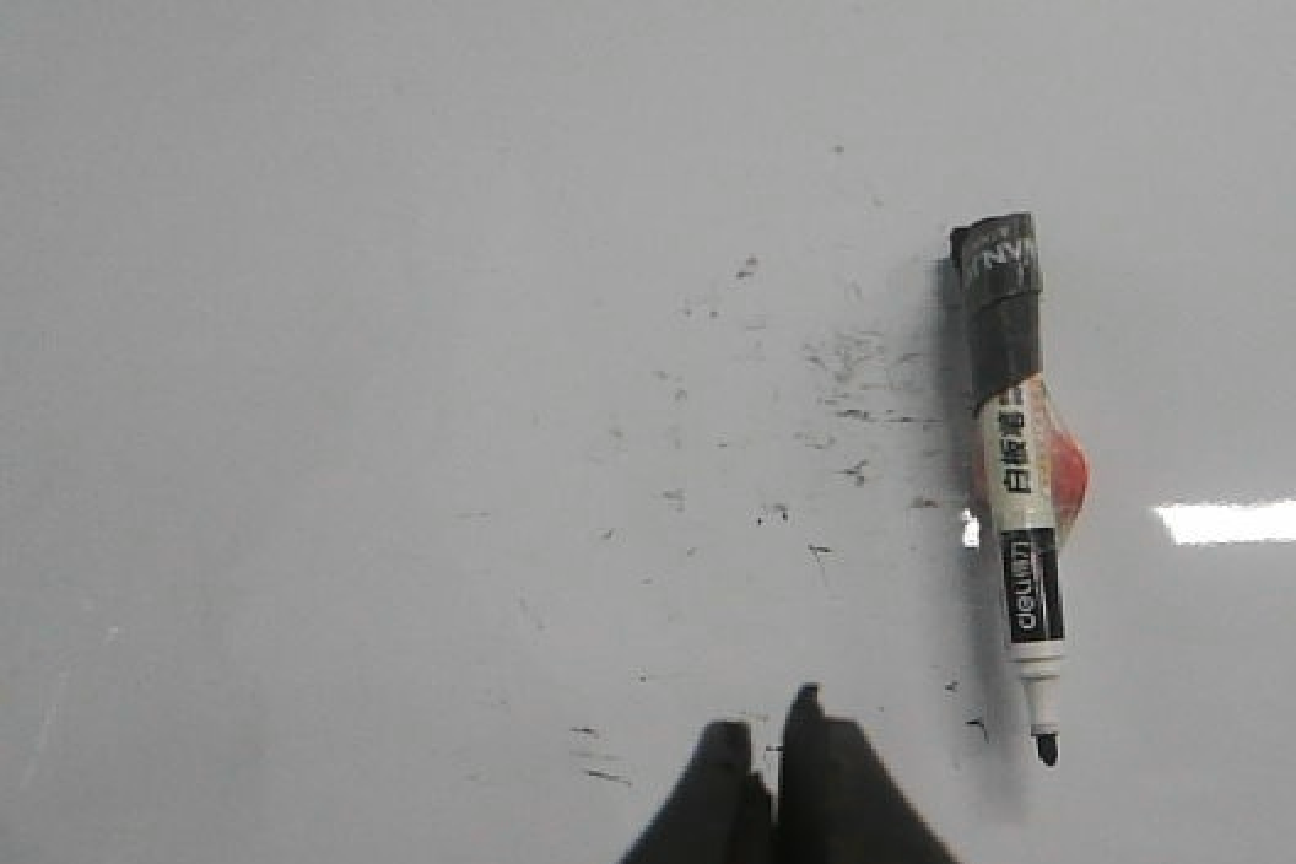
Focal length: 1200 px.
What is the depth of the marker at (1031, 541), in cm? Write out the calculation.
True size ~ 12.9 cm
Opposite edges: (989, 219), (1057, 733)
Size in pixels = sqrt((1057 - 989)**2 + (733 - 219)**2) = 518 px
Depth = focal length * true size / size in pixels = 1200 * 12.9 / 518 = 29.9 cm
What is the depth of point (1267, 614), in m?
0.315
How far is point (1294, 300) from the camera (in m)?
0.321
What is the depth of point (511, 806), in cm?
32.6
